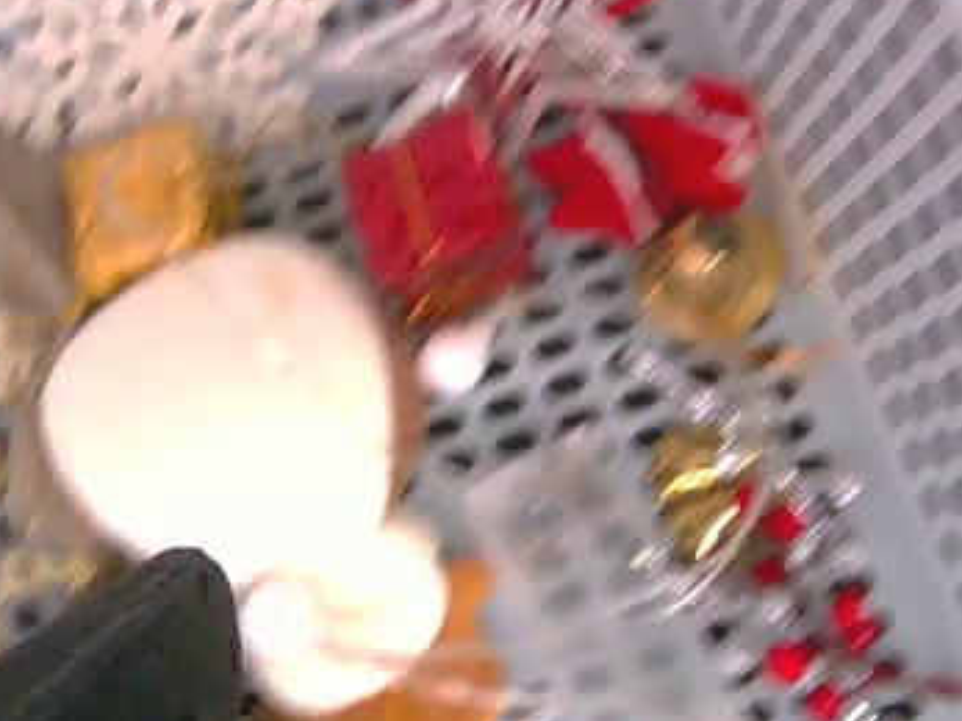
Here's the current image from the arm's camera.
**If this photo were printed across a two-page spread, which page would the cream snowflake be on, right or left?**
left

**To separate the gold bauble from the pale rounded ornament by inserting the gripper between them, on which side of the pale rounded ornament does it enter in the image, left or right?**
right

**Reading this image like a line of English text, which would you reach first, the gold bauble or the pale rounded ornament?**
the pale rounded ornament

**Scanning the photo bottom row first and moving up, which gets encountered later, the pale rounded ornament or the cream snowflake?**
the cream snowflake

**Does the cream snowflake come after or before the image centre in a left-to-right scan?**
before

**In a top-to-bottom list of what's in the photo, would the gold bauble be placed ahead of the cream snowflake?**
no

